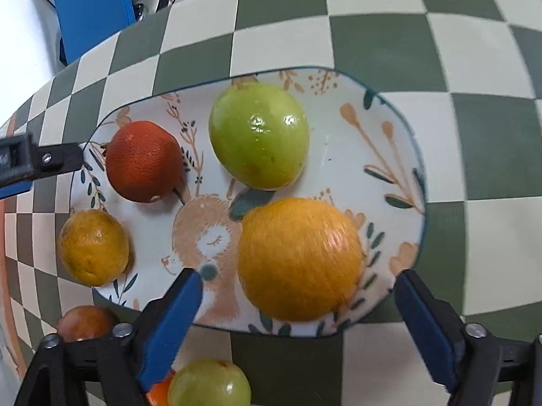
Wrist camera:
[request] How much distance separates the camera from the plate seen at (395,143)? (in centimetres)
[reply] 14.7 cm
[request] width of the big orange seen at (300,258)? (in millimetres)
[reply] 58 mm
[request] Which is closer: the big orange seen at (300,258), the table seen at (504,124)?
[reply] the big orange
